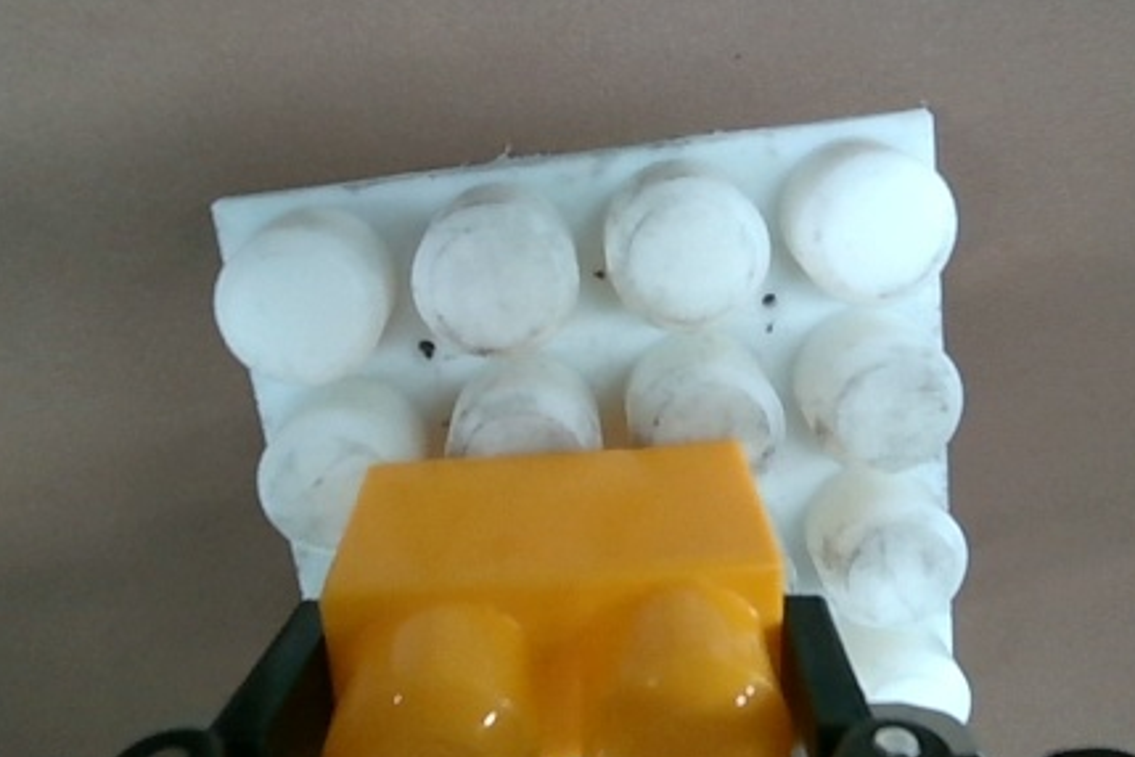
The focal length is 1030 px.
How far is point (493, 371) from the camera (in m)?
0.17
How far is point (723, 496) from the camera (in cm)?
15.2
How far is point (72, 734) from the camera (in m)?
0.20
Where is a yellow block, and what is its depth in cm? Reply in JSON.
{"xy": [530, 610], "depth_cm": 13.6}
